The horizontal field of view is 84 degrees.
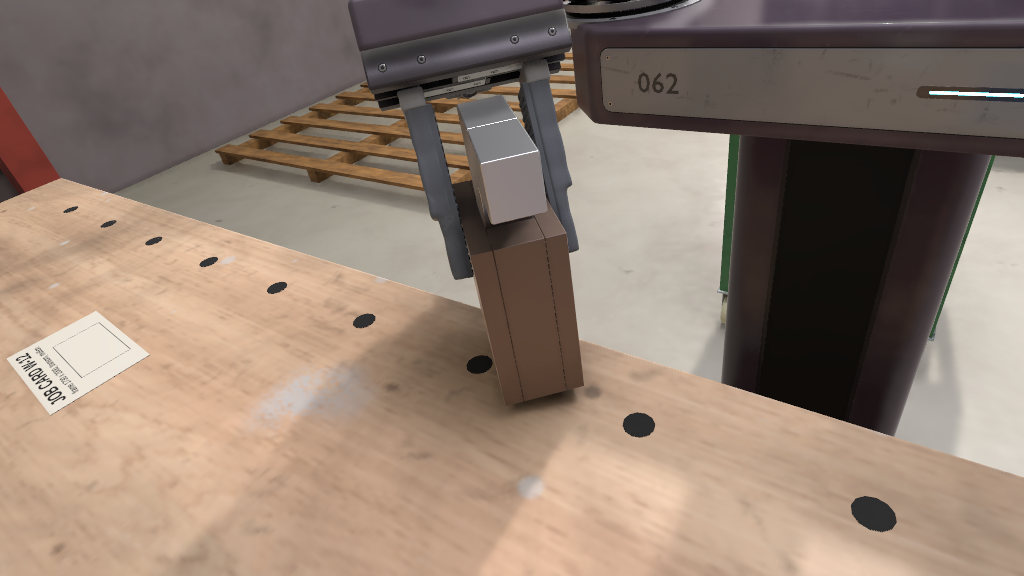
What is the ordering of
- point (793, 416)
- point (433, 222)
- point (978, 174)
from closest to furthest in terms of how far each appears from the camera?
point (793, 416) → point (978, 174) → point (433, 222)

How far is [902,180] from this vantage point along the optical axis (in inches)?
24.61

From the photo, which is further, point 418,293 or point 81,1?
point 81,1

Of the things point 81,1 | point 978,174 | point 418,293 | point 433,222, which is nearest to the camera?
point 418,293

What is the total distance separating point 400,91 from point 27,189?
3703mm

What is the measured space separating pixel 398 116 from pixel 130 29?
5.288ft

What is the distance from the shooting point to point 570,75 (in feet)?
13.105

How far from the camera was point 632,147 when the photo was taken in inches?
111.46

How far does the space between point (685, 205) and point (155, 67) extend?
3.291 meters

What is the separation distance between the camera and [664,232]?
2.151 meters

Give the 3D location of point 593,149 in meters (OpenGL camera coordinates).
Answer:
(0.411, 0.699, -2.886)

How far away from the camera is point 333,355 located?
1.430 feet

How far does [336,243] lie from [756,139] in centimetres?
209.1

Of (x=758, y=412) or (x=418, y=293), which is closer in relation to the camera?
(x=758, y=412)

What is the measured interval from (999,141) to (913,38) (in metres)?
0.084

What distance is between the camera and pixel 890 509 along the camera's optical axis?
0.273 meters

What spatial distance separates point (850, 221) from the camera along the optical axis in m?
0.681

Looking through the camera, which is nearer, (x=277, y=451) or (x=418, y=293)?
(x=277, y=451)

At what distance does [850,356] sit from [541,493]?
2.126 ft

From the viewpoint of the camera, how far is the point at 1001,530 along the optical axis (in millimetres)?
258

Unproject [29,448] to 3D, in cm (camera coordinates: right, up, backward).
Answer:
(-34.1, -11.3, -40.4)

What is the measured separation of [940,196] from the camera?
0.613m

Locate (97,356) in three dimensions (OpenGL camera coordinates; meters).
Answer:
(-0.351, -0.058, -0.484)
